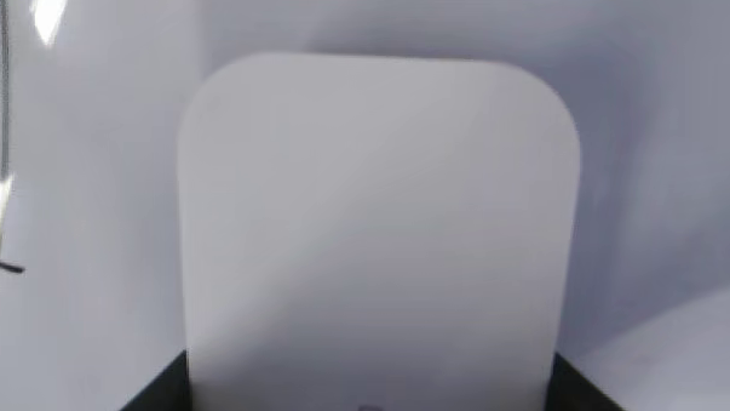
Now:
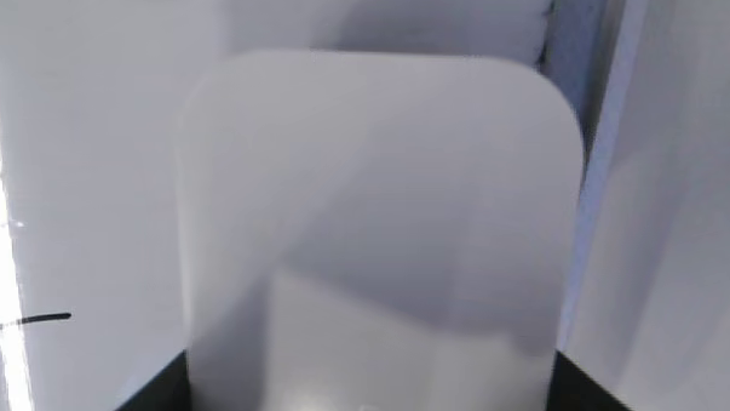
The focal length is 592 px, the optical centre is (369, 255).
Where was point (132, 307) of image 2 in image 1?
out of view
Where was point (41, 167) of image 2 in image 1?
out of view
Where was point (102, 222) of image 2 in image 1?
out of view
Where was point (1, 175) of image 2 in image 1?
out of view
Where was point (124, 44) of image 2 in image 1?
out of view
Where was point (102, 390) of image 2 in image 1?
out of view
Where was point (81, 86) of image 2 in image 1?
out of view
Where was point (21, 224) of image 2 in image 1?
out of view
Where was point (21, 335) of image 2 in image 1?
out of view
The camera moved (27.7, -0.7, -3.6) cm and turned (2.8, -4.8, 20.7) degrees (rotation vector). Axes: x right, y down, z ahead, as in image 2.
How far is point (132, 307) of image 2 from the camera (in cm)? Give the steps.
Match in image 1: out of view, so can't triangulate
Estimated depth ≈ 14.9 cm
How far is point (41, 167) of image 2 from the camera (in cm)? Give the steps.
Match in image 1: out of view, so can't triangulate
Estimated depth ≈ 13.7 cm
